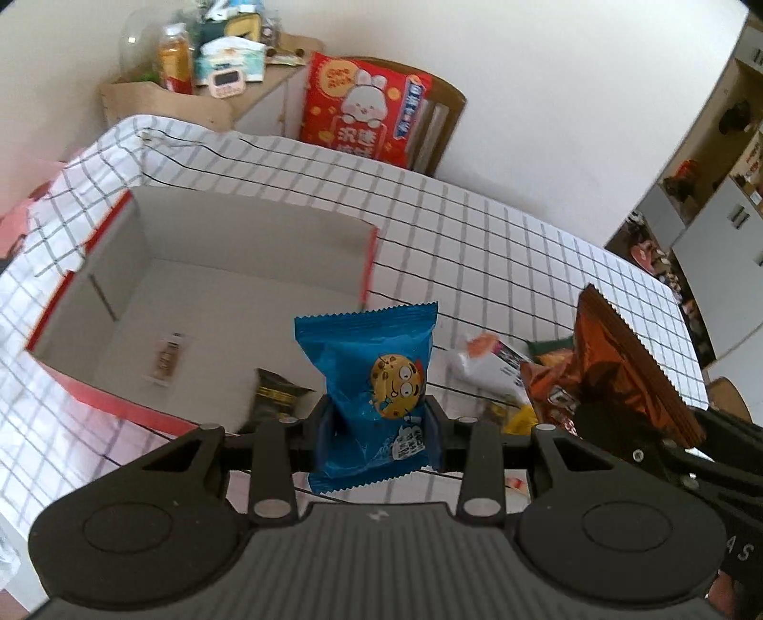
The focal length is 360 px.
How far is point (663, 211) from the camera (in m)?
2.061
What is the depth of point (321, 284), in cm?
39.5
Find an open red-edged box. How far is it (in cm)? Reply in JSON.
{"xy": [128, 210], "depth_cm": 29.5}
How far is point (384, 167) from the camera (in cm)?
56.6
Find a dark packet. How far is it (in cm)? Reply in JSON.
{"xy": [276, 396], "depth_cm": 29.4}
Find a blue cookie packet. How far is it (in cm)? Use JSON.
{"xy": [376, 387], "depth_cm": 13.4}
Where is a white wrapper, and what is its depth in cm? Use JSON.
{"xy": [486, 362], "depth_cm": 35.1}
